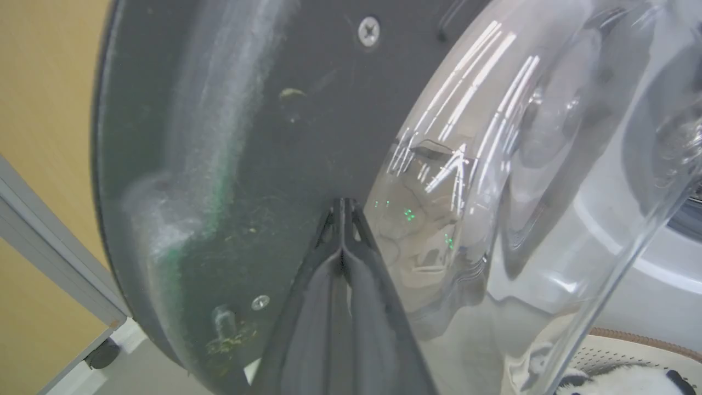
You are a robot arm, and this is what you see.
<question>Which is the closer of the two, point (640,274) or point (82,274)?</question>
<answer>Point (640,274) is nearer the lens.</answer>
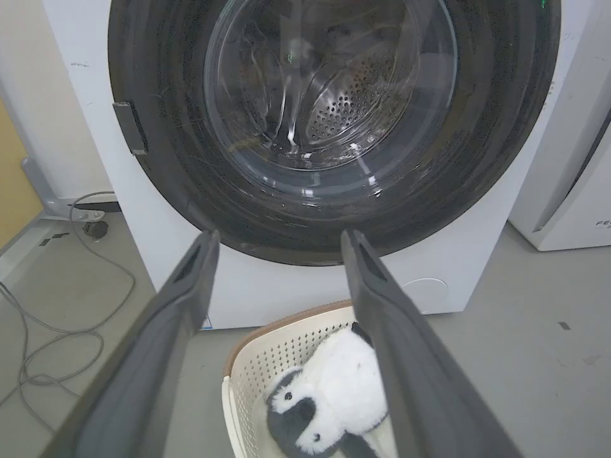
<question>Which is the closer of the two, point (261,88) or point (478,203)?</question>
<answer>Point (261,88) is nearer the lens.</answer>
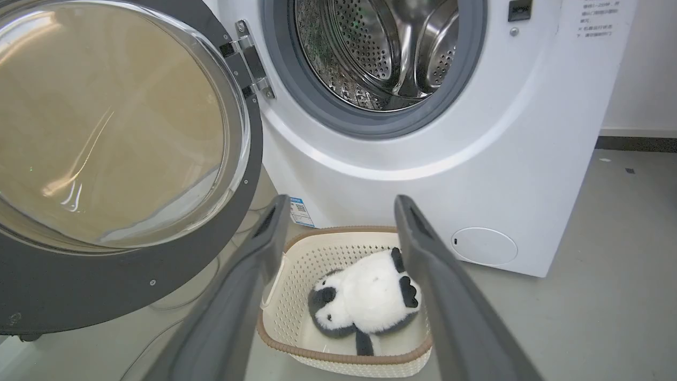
<question>Which is the closer of the two, point (90,348) or point (558,218)?</question>
<answer>Point (558,218) is nearer the lens.</answer>
